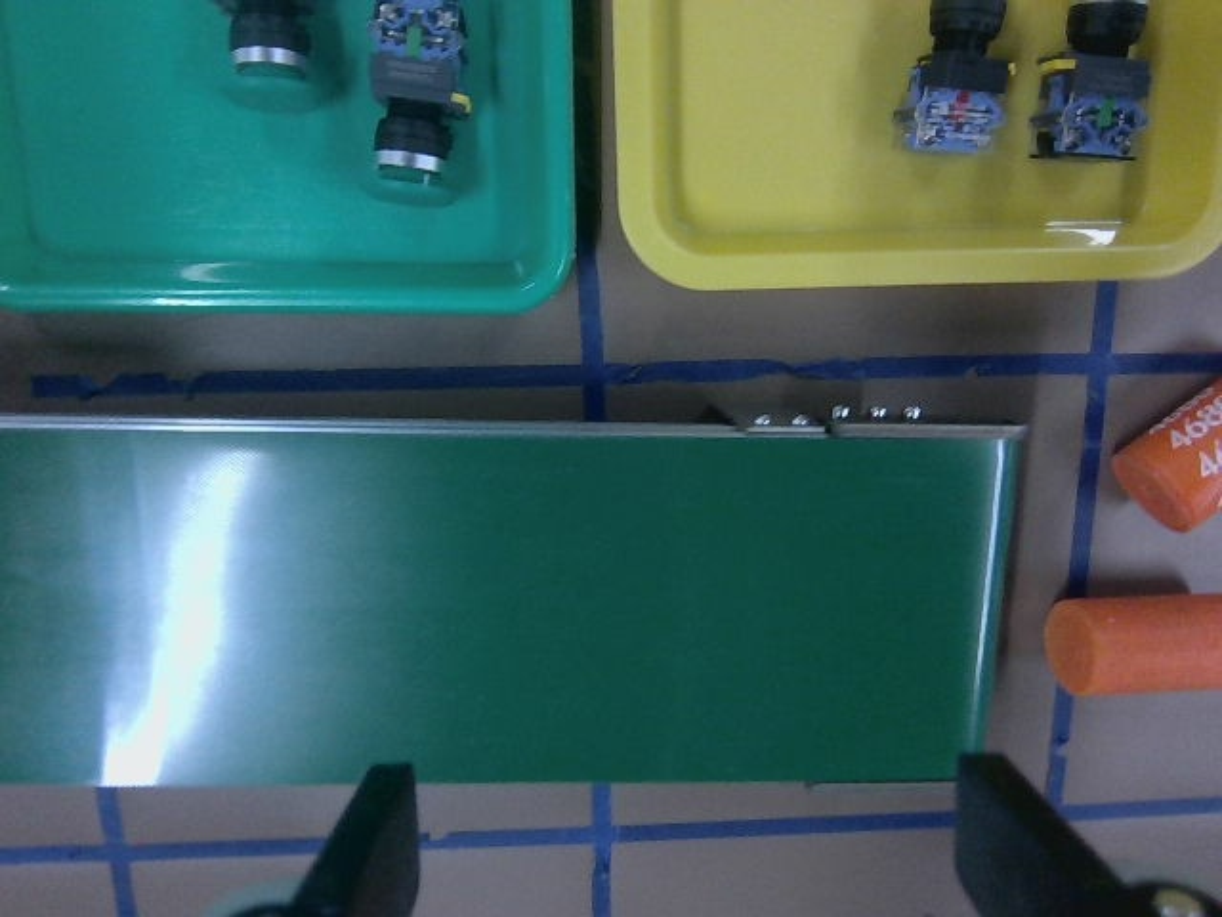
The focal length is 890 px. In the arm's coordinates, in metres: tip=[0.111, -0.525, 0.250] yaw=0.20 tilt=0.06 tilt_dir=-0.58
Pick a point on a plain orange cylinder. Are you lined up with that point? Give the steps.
Plain orange cylinder: pixel (1152, 644)
Going straight down, the gripper lands at: (623, 530)
Gap right in the image ≈ 0.248 m
Gap up in the image ≈ -0.074 m
Image right, in the arm's axes = (cos(yaw), sin(yaw)) = (cos(0.20), sin(0.20)) = (0.980, 0.199)
Image up, in the arm's axes = (-sin(yaw), cos(yaw)) = (-0.199, 0.980)
Move = gap right * image right + gap up * image up = 0.248 * (0.980, 0.199) + (-0.074) * (-0.199, 0.980) = (0.258, -0.023) m
Goal = tip + move = (0.111, -0.525) + (0.258, -0.023) = (0.369, -0.548) m
Length of the move = sqrt(0.258^2 + (-0.023)^2) = 0.259 m
Lined up (within 0.02 m)? 0.259 >= 0.02, so no
